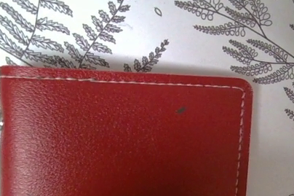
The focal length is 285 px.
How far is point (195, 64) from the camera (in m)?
0.099
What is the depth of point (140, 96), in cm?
8.9
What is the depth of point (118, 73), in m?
0.088
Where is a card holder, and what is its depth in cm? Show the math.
Location: (119, 162)
Opposite edges: (0, 179), (246, 192)
Apparent size = √((246 − 0)² + (192 − 179)²) = 246 px
True size ≈ 8.0 cm
Distance from the camera = focal length × true size ÷ apparent size = 285 × 8.0 ÷ 246 = 9.3 cm
